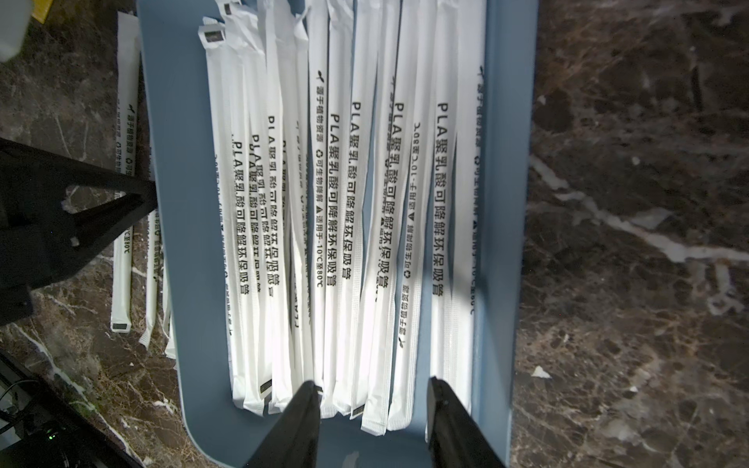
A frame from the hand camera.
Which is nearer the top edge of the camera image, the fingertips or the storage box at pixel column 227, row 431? The fingertips
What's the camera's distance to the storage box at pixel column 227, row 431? 17.7 cm
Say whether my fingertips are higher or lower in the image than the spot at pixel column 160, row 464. Higher
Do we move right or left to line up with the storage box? Left
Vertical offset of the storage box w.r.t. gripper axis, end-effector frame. Down 9.8 cm
